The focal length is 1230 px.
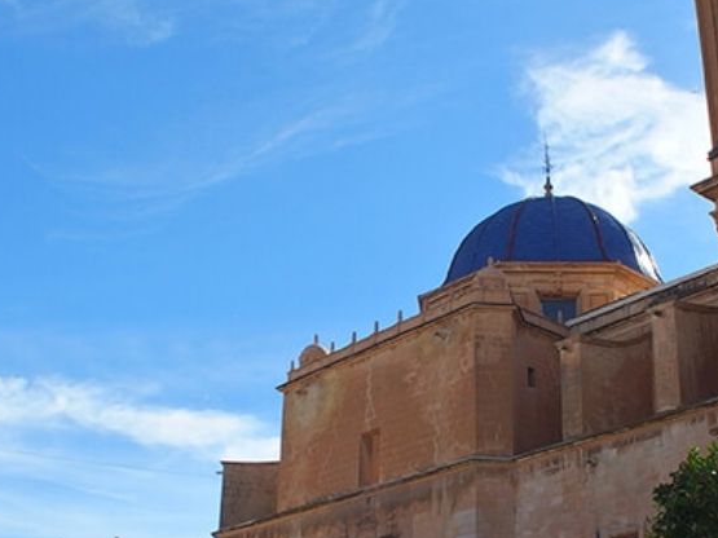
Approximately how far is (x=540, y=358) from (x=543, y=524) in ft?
17.6

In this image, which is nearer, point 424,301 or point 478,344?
point 478,344

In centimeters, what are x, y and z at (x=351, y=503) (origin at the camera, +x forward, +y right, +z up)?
(3479, -19, -655)

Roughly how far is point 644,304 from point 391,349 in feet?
24.4

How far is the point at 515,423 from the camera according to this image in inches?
1270

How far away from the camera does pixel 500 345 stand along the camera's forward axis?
107ft

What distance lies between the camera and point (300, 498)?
123 feet

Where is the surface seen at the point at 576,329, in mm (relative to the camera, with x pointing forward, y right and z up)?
(35099, 6240, -1728)

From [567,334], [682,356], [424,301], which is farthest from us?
[424,301]

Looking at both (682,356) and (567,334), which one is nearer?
(682,356)

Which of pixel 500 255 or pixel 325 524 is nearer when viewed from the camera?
pixel 325 524

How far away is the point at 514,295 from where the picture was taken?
3507cm

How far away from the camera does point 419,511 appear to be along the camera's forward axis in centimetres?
3227

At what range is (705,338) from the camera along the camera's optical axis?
30.6m

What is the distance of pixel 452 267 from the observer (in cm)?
4440

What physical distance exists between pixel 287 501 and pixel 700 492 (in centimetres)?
2148

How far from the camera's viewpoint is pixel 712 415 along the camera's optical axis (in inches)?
1049

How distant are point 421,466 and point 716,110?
1218 centimetres

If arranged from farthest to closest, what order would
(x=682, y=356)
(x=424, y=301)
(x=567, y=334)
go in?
1. (x=424, y=301)
2. (x=567, y=334)
3. (x=682, y=356)

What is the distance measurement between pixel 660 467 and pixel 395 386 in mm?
9739

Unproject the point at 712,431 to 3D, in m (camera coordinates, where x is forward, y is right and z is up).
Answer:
(26.14, 7.59, -3.49)

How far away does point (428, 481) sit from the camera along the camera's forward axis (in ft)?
106

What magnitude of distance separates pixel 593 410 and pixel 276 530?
11206 mm
